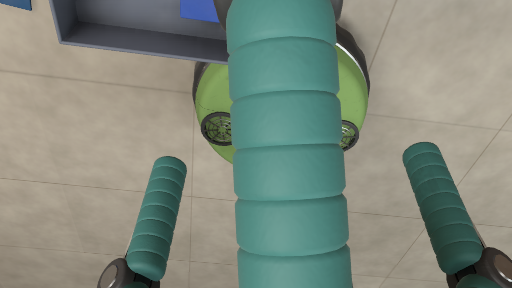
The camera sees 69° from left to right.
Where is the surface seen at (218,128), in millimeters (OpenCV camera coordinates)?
(-118, -49, 1177)

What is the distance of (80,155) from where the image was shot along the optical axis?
160.6cm

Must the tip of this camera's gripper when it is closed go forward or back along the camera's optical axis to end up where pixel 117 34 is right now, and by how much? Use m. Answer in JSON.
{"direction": "forward", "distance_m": 0.263}

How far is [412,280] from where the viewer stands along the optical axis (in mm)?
2303

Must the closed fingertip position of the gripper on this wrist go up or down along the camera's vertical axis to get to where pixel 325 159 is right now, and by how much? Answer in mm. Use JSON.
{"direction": "down", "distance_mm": 16}

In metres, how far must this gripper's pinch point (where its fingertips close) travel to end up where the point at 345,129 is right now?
1.075

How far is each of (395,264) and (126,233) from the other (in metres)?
1.531

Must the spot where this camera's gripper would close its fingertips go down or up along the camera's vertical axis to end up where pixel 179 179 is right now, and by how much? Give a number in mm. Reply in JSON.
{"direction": "down", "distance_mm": 28}

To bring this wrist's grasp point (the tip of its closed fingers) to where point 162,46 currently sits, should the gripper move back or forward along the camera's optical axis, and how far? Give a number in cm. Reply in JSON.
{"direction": "forward", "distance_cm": 25.8}

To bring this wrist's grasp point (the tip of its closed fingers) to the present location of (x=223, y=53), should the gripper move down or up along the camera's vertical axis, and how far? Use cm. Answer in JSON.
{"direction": "up", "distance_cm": 8.1}

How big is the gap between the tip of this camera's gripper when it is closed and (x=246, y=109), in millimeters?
91

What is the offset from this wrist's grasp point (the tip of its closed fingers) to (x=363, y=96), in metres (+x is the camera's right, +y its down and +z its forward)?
(0.306, -0.125, 0.971)

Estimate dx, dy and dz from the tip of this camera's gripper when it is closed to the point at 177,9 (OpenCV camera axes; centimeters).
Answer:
(-9.4, -12.7, 26.2)

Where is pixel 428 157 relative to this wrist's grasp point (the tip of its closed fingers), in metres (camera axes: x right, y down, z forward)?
(0.051, 0.019, 0.005)

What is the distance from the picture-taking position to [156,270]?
0.122m

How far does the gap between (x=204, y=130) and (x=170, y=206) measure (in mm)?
1048

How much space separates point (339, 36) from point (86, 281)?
2.195 metres

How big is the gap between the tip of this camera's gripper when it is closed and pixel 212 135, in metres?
1.078

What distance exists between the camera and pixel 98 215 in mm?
1897

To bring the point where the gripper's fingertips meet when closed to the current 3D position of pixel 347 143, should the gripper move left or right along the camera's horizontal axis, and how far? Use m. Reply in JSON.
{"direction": "right", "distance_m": 0.283}
